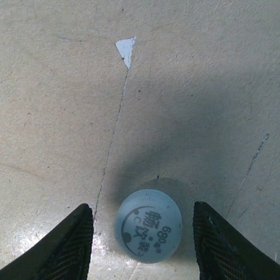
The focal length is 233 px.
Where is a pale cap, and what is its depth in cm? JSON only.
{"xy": [147, 226], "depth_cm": 9.6}
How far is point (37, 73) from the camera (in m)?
0.116
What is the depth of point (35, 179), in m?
0.117
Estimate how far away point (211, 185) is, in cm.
10.6
